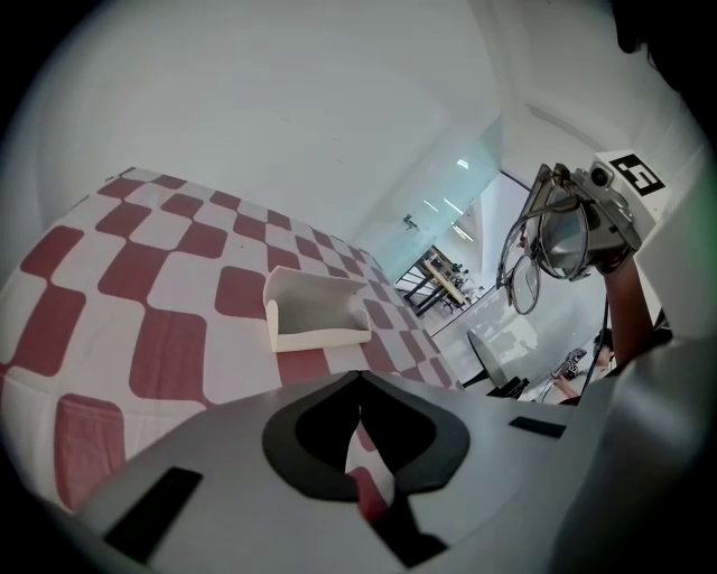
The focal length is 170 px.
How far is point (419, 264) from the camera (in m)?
2.986
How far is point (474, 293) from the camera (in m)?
3.428
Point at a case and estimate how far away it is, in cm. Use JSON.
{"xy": [314, 307], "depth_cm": 25.6}
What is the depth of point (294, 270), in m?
0.204
